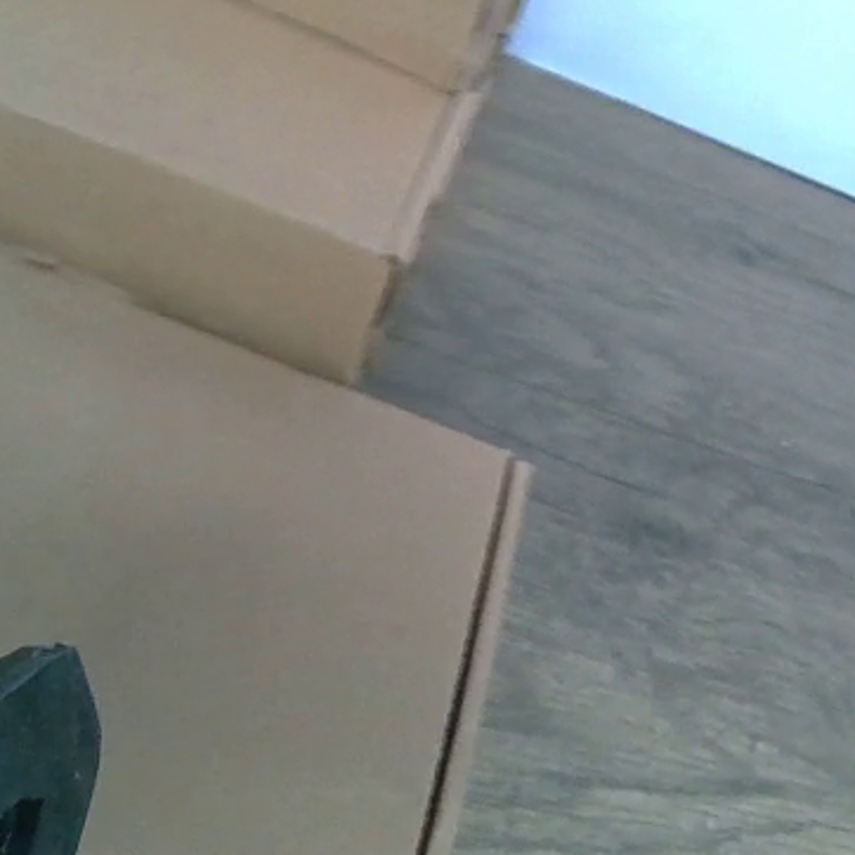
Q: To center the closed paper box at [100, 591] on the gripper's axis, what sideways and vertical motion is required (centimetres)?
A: 9.3cm left, 6.3cm down
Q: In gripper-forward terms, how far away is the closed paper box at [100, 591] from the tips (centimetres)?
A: 9.5cm
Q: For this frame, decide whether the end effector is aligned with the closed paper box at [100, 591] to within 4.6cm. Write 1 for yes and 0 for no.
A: 0
